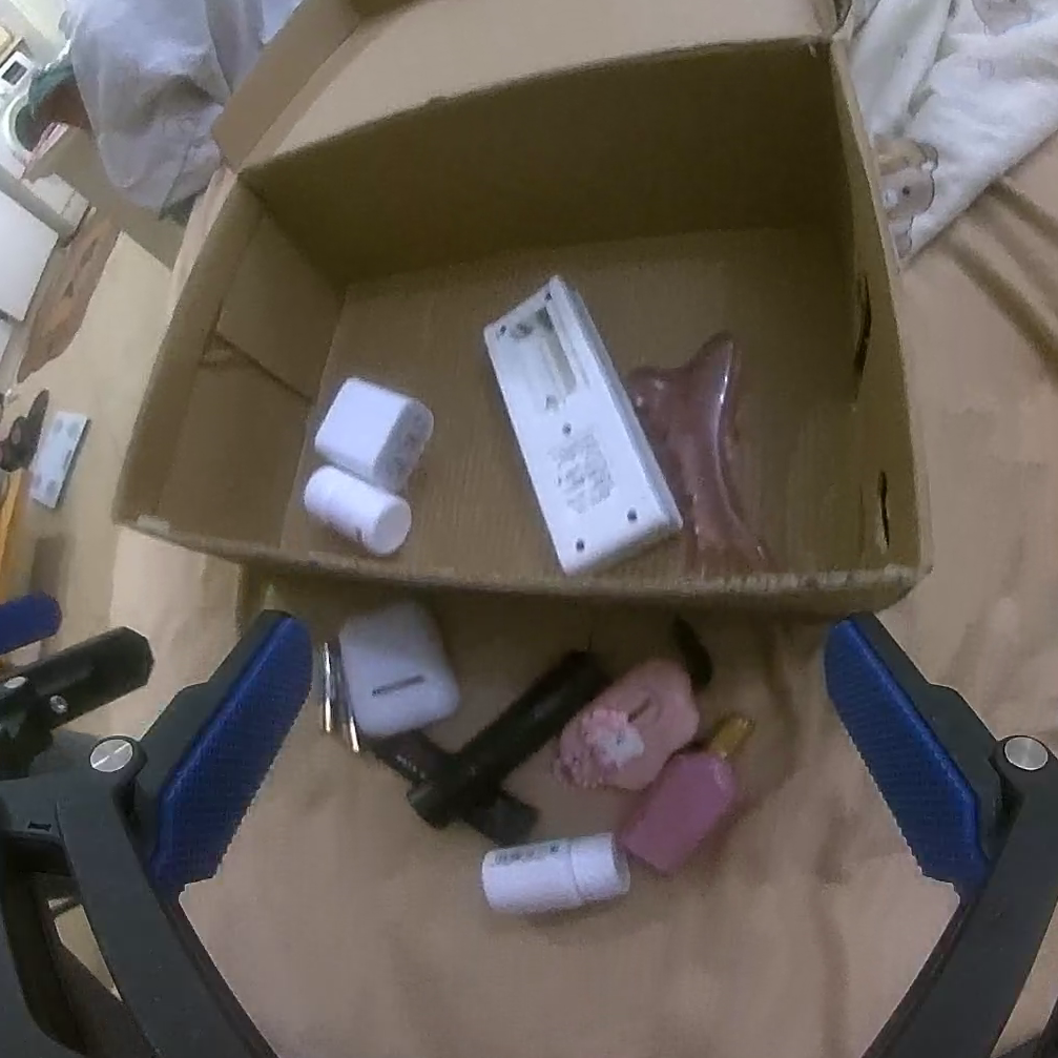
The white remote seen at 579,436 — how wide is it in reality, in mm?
approx. 47 mm
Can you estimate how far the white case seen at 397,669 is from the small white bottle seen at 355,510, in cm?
approx. 7.3 cm
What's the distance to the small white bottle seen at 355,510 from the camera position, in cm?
approx. 26.9 cm
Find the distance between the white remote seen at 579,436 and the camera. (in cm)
approx. 25.0 cm
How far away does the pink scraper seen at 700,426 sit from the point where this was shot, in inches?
approx. 9.8 in
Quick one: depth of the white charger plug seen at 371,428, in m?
approx. 0.283 m
